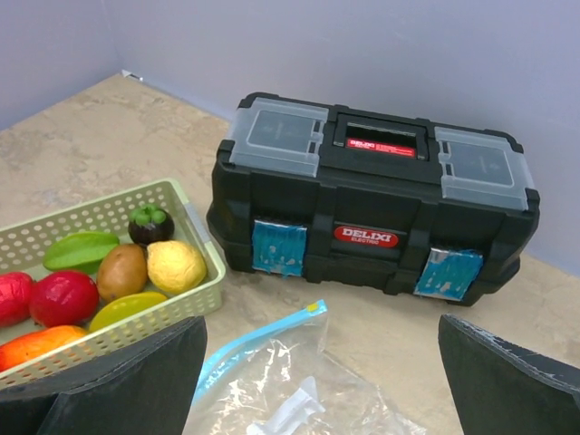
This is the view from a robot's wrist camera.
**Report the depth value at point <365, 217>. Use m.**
Depth: 0.468m.

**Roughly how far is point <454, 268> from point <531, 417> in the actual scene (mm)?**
It comes to 430mm.

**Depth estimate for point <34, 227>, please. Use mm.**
Point <34, 227> sits about 563mm away.

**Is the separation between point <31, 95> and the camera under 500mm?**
No.

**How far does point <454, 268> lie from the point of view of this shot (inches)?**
That's 18.7in.

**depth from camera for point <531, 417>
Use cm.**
Somewhere near 7.5cm.

